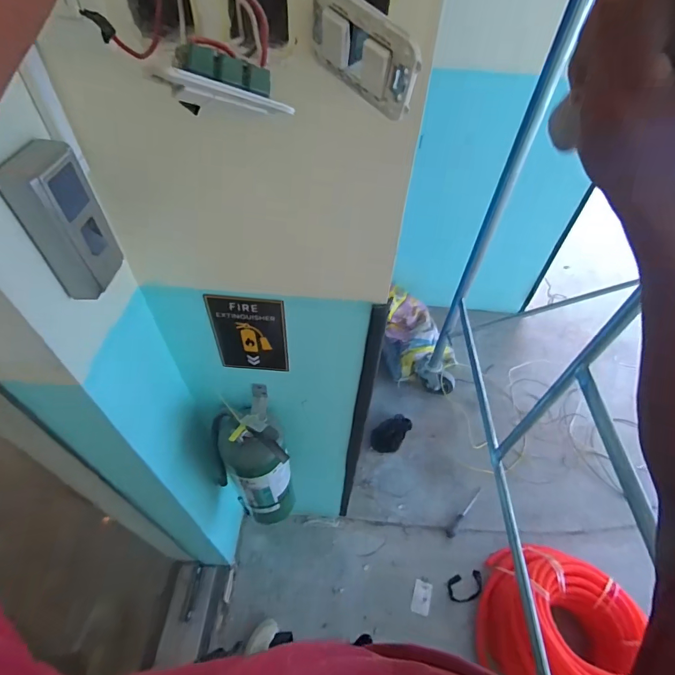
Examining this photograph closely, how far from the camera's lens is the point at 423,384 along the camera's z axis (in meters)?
1.705

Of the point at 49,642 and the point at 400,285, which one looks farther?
the point at 400,285

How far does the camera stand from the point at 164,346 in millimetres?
710

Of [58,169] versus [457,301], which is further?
[457,301]

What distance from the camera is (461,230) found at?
1.638m

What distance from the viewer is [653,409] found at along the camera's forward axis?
267 millimetres

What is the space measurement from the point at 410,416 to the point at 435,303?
0.543 metres

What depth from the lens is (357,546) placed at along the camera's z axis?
1.355m

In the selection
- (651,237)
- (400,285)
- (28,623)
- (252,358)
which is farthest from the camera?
(400,285)

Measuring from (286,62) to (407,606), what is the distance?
1.439m

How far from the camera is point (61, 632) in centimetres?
125.8

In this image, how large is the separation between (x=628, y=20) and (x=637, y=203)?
79 mm

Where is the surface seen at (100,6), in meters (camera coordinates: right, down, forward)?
(-0.199, -0.279, 0.330)

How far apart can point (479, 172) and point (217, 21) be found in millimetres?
1345

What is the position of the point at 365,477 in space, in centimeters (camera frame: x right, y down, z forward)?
(10.7, 53.5, 149.3)

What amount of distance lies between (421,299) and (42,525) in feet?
5.794

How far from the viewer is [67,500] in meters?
1.439

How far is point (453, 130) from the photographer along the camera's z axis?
1.438 metres

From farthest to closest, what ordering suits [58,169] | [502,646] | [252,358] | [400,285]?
[400,285], [502,646], [252,358], [58,169]

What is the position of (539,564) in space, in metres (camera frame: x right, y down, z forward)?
(0.617, 0.692, 1.194)

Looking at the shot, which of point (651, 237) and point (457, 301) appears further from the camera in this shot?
point (457, 301)

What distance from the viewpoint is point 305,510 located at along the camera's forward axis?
138.8cm

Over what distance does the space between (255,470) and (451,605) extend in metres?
0.899
